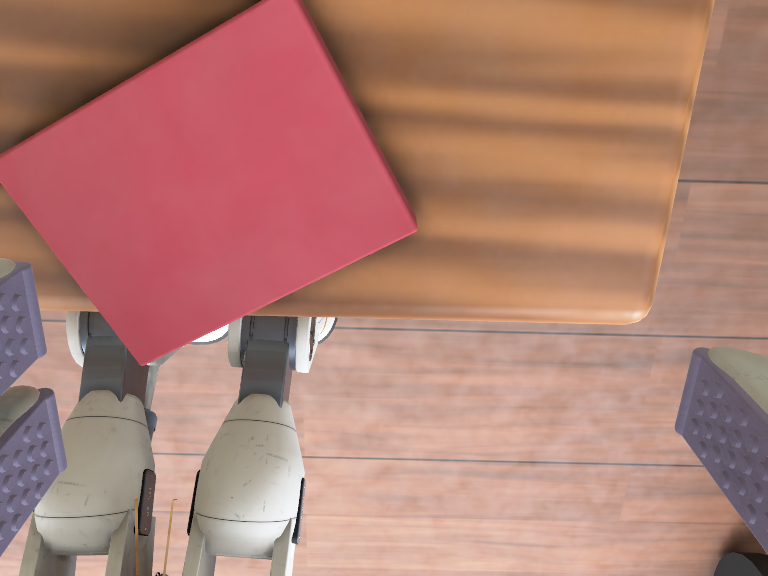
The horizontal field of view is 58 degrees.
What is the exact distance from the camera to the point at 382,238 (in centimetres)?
32.4

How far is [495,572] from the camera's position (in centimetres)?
143.7

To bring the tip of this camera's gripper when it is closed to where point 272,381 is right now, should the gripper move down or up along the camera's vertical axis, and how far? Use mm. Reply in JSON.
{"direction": "down", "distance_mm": 80}

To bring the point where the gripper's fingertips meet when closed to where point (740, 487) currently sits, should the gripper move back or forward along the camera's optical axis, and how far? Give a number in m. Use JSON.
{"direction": "back", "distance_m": 0.020}

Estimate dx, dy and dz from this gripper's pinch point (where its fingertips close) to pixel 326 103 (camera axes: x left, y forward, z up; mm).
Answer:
(22, 168, 98)

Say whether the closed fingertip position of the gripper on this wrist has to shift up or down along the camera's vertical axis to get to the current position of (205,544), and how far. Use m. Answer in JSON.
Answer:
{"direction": "down", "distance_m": 0.226}

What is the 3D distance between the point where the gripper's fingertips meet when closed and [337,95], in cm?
19.5

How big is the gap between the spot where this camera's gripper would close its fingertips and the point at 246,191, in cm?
20.3

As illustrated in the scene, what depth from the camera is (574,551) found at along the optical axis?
55.65 inches

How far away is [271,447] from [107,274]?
1.230ft

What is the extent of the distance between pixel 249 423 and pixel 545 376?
2.323 feet

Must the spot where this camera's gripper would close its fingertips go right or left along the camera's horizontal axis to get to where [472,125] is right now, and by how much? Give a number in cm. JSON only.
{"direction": "right", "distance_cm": 4.4}

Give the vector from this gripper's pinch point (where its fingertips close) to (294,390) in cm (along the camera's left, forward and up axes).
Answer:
(16.1, 112.6, -17.1)

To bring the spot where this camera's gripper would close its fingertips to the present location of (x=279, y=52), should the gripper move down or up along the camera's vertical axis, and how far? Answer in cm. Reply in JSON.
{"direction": "up", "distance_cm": 11.7}

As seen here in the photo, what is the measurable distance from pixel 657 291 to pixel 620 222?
2.978 ft

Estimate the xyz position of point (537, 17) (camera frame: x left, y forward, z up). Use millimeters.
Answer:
(-68, 304, 120)

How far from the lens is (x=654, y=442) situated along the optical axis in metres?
1.304

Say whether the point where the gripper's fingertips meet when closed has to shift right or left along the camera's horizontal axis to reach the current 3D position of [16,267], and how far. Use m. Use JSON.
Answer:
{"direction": "left", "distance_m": 0.061}

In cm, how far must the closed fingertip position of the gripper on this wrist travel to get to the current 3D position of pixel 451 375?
112.9

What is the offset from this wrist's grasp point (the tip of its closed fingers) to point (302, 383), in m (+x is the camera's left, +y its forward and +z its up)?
(0.146, 1.120, -0.157)
